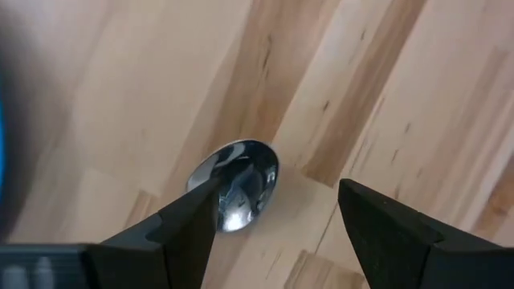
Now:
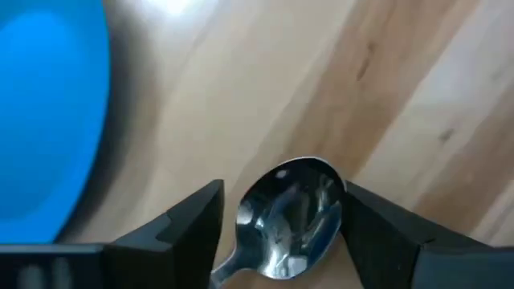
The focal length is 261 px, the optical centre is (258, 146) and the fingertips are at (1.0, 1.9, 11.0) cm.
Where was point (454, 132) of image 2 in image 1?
[329, 104]
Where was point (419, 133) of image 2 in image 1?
[308, 107]
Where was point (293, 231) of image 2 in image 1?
[249, 198]
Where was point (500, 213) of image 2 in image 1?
[358, 149]
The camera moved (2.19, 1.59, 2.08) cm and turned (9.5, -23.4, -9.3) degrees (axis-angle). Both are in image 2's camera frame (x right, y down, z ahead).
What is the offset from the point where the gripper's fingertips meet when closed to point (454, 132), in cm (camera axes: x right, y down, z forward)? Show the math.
Same point in image 1: (329, 104)
Lens distortion: small
With the camera's turn undone = (329, 104) rotated by (-9.5, 23.4, 9.3) degrees = (469, 168)
Shift in y = 168 - 132 = 36 px
Pixels from centre = 168 - 146 = 22 px
Depth = (focal length · move down - pixels from centre · move ahead) / shift = (261 · 1.59 - 22 · 2.08) / 36 = (414.99 - 45.76) / 36 = 369.23 / 36 = 10.3 cm
Right of the camera = (x - centre x) · depth / focal length = (454 - 258) · 10.3 / 261 = 7.7 cm
Down from the camera = (y - centre y) · depth / focal length = (132 - 146) · 10.3 / 261 = -0.6 cm
Offset = (right, down, depth) - fingertips = (7.7, -0.6, 10.3) - (1.0, 1.9, 11.0) = (6.7, -2.5, -0.7) cm
Between the fingers? no
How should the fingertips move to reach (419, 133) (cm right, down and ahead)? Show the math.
Same point in image 1: (308, 107)
Lens distortion: small
With the camera's turn undone = (308, 107) rotated by (-9.5, 23.4, 9.3) degrees = (438, 168)
Shift in y = 168 - 133 = 35 px
Pixels from centre = 168 - 146 = 22 px
Depth = (focal length · move down - pixels from centre · move ahead) / shift = (261 · 1.59 - 22 · 2.08) / 35 = (414.99 - 45.76) / 35 = 369.23 / 35 = 10.5 cm
Right of the camera = (x - centre x) · depth / focal length = (419 - 258) · 10.5 / 261 = 6.5 cm
Down from the camera = (y - centre y) · depth / focal length = (133 - 146) · 10.5 / 261 = -0.5 cm
Offset = (right, down, depth) - fingertips = (6.5, -0.5, 10.5) - (1.0, 1.9, 11.0) = (5.5, -2.4, -0.5) cm
Between the fingers? no
